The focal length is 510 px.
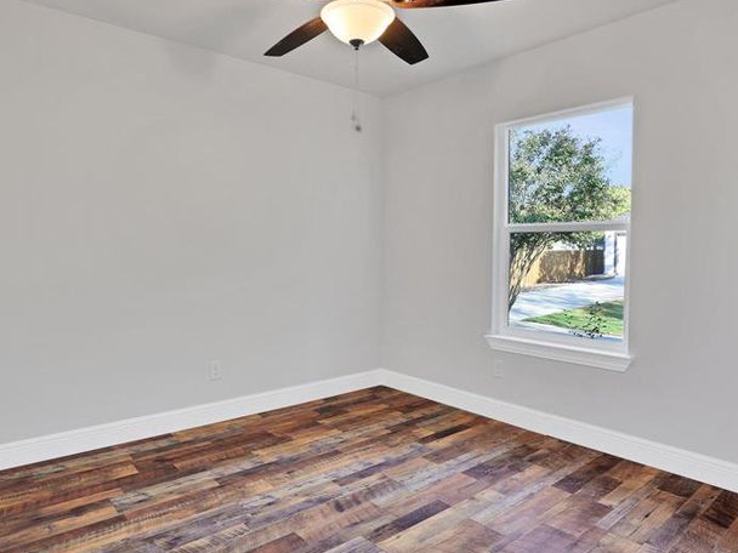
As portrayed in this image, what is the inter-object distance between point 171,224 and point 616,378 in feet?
9.41

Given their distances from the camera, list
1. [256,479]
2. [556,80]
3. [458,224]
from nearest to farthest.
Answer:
[256,479], [556,80], [458,224]

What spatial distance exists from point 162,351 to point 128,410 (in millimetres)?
403

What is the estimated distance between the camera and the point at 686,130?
2779 millimetres

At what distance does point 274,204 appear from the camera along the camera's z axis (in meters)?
3.75

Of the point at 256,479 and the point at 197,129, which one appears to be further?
the point at 197,129

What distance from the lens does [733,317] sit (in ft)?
8.79

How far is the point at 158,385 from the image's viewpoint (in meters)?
3.22

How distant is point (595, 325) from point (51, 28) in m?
3.63

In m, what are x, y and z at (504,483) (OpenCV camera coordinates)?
(0.69, 1.07, 2.72)

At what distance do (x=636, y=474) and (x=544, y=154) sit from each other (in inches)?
78.8

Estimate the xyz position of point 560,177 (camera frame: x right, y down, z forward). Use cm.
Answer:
(124, -65, 342)

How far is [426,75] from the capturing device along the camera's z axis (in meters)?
3.86

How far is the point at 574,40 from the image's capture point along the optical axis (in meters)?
3.18

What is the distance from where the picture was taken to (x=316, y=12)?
9.26 feet

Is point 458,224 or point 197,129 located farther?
point 458,224

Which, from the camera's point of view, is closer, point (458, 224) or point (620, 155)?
point (620, 155)

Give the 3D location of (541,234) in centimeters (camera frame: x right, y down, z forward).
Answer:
(116, -29, 355)

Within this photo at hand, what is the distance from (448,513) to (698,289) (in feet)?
5.70

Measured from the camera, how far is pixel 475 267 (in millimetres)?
3819

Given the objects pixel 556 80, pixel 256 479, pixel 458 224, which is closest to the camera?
pixel 256 479

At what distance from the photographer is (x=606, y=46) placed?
3.05 m

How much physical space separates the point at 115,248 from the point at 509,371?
2.69 metres
